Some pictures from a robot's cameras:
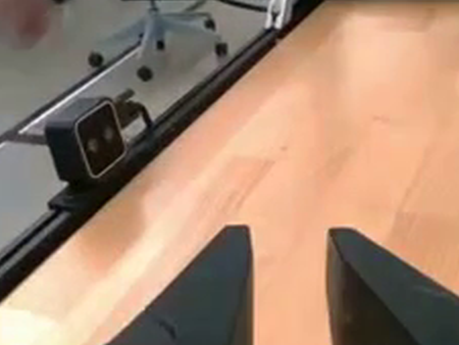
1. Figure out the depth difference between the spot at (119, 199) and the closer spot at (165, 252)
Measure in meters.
0.062 m
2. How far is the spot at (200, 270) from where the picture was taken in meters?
0.092 m
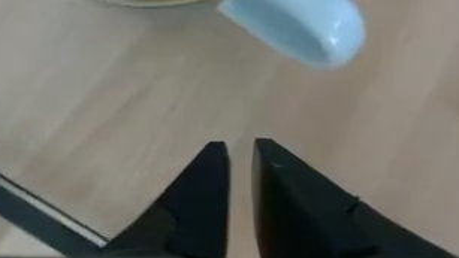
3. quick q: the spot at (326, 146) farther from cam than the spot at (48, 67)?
Yes
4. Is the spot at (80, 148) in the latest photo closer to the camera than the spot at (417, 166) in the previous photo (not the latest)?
Yes
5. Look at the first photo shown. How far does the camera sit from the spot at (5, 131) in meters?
2.616 m
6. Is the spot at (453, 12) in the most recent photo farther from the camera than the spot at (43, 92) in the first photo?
No
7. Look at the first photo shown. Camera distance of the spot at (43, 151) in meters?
2.451 m
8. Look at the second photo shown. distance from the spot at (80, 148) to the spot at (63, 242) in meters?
0.047 m
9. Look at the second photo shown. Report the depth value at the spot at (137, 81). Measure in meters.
0.230 m
